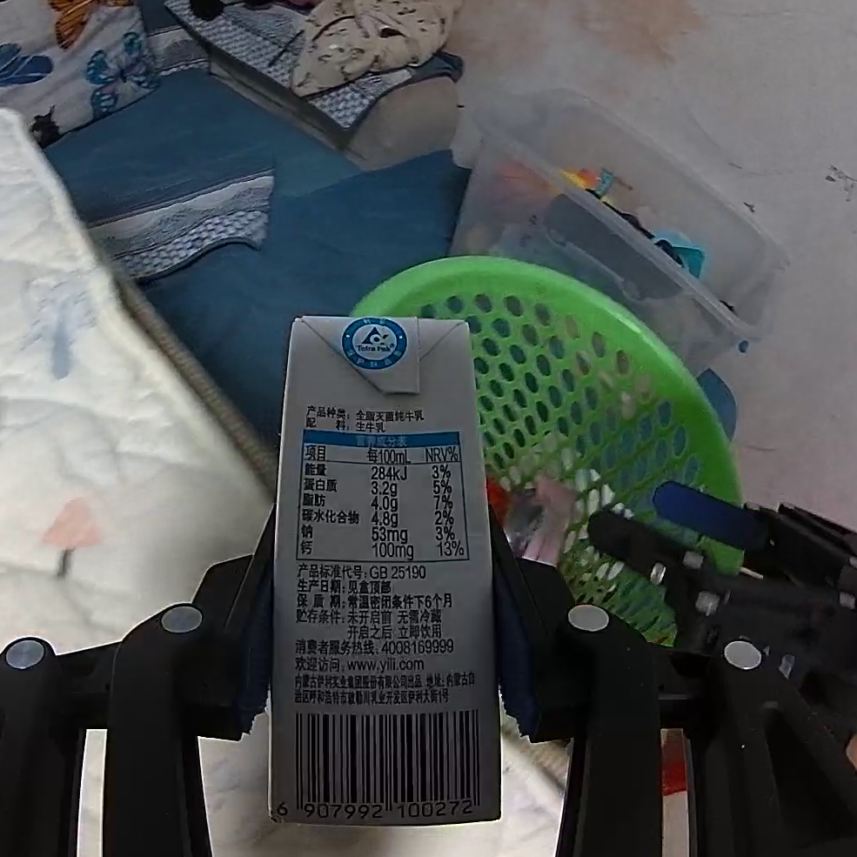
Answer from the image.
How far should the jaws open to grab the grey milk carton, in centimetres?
Approximately 4.0 centimetres.
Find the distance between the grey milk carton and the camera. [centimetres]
That's 8.1 centimetres.
